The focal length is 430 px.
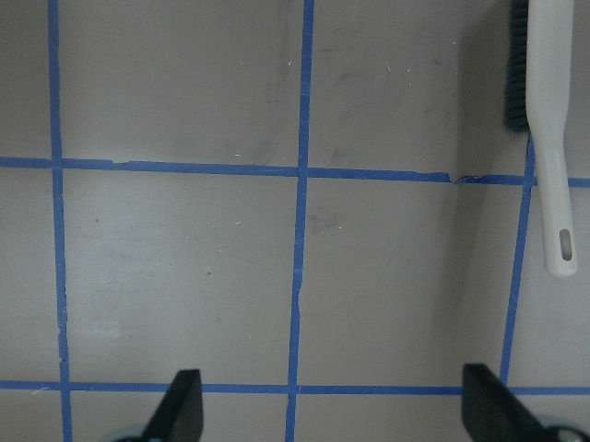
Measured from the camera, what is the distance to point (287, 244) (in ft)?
1.466

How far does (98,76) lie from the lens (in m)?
0.412

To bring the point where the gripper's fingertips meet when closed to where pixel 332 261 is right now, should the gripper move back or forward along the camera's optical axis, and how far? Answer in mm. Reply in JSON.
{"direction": "forward", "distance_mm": 292}

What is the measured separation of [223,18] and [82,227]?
250 millimetres

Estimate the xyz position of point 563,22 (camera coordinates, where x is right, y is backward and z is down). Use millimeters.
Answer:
(236, -375, -177)

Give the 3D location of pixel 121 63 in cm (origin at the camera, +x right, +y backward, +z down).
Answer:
(-16.8, -41.1, -15.4)

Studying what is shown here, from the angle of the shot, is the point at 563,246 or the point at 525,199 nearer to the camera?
the point at 563,246

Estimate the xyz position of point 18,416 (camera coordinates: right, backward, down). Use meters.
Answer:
(-0.302, -0.462, 0.211)

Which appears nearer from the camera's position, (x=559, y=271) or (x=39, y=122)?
(x=559, y=271)

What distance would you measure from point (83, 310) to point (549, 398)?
52.9 centimetres

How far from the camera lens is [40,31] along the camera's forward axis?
15.87 inches

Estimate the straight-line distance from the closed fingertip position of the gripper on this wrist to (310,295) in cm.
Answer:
29.7

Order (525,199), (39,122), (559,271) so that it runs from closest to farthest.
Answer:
(559,271) < (39,122) < (525,199)

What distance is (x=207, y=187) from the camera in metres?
0.434

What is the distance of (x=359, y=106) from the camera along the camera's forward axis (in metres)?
0.429

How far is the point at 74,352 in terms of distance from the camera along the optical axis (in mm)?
454

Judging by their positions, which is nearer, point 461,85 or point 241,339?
point 461,85

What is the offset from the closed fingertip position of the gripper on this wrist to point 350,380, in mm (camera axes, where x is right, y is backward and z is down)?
(48, -314, 118)

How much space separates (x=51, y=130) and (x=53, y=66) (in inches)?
2.38

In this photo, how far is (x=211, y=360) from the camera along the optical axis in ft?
1.519

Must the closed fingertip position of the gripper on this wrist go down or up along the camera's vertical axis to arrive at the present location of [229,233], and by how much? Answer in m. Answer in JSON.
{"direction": "up", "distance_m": 0.047}

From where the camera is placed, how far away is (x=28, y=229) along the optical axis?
0.431 metres

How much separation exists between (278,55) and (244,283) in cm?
23.2

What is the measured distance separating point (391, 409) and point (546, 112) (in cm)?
34.6

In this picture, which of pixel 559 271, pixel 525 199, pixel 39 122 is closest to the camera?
pixel 559 271

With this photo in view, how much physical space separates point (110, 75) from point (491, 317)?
1.541 ft

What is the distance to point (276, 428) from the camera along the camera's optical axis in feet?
1.573
